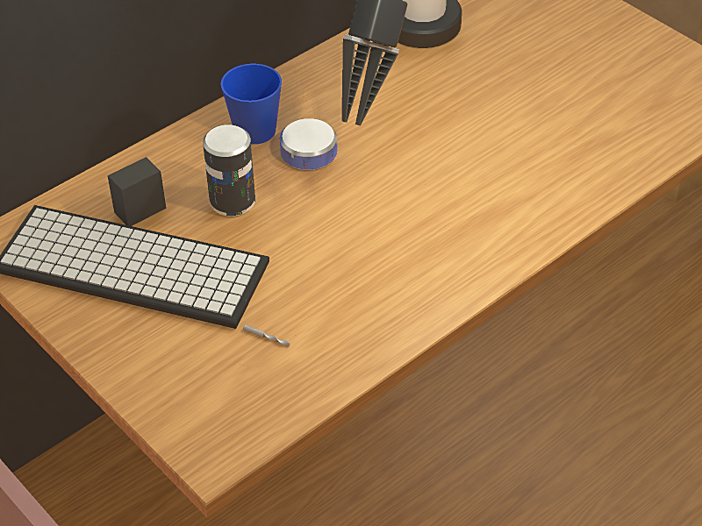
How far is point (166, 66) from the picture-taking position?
2476 millimetres

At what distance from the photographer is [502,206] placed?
2000mm

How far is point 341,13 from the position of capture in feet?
8.945

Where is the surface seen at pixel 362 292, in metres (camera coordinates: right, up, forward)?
(0.016, -0.040, 1.886)

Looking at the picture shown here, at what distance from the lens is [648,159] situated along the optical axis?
206.7 cm

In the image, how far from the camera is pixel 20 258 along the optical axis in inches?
75.41

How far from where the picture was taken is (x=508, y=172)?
2.051 metres

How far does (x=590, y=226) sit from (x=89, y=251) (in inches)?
27.68

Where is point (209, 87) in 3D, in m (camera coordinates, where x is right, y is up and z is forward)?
(-0.263, 0.327, 2.583)

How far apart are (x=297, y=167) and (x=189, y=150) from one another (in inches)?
6.79

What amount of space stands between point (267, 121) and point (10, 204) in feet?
1.907

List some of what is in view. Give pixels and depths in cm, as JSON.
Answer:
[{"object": "keyboard", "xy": [133, 266], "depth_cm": 190.2}, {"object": "cup", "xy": [253, 99], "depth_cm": 212.1}]

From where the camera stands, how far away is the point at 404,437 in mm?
2862

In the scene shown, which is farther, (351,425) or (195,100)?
(351,425)

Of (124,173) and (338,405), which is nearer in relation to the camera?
(338,405)

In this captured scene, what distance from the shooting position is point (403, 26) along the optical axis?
224.4 cm

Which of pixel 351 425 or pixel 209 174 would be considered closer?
pixel 209 174

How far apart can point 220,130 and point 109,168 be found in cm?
22.4
